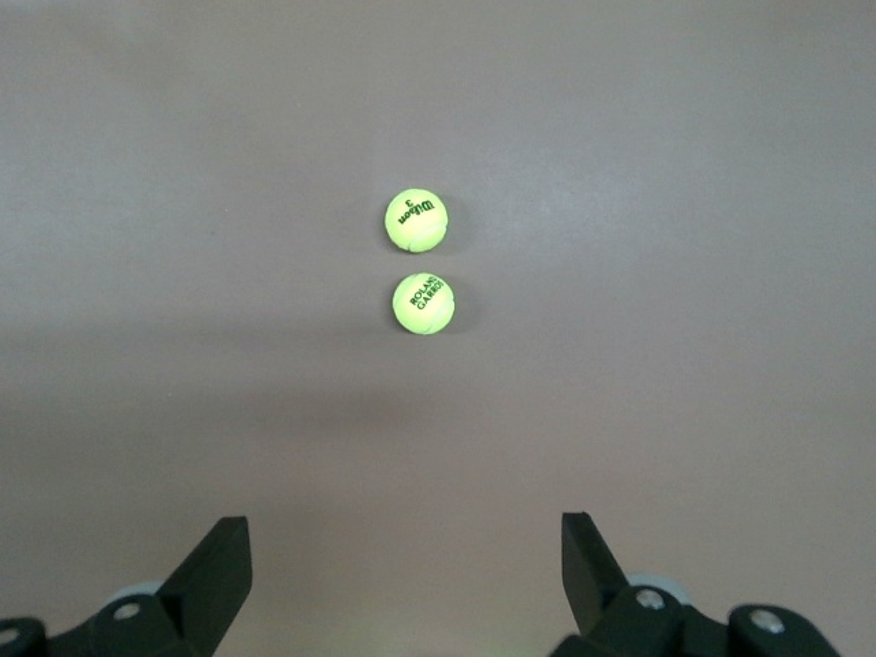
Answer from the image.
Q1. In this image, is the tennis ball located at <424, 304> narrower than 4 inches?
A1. yes

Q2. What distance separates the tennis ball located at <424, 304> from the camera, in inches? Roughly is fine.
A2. about 22 inches

